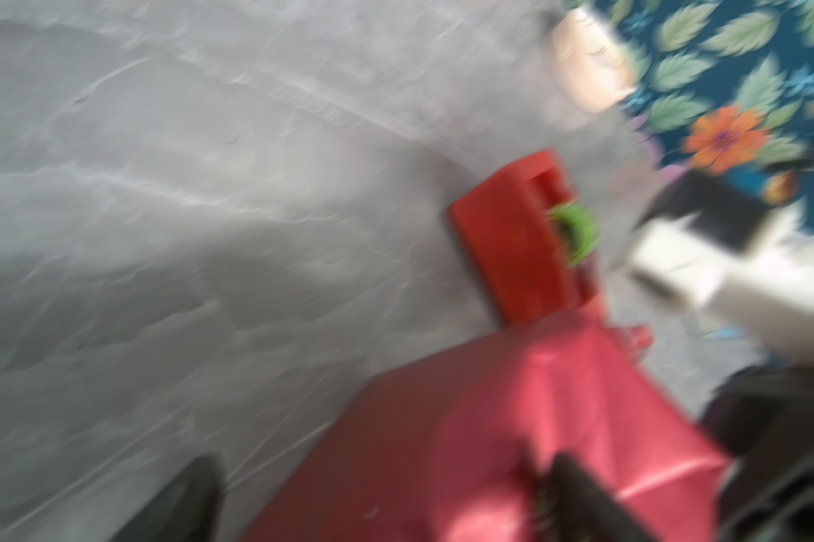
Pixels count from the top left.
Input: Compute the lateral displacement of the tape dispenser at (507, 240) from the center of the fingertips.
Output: Estimate: 8.6cm right.
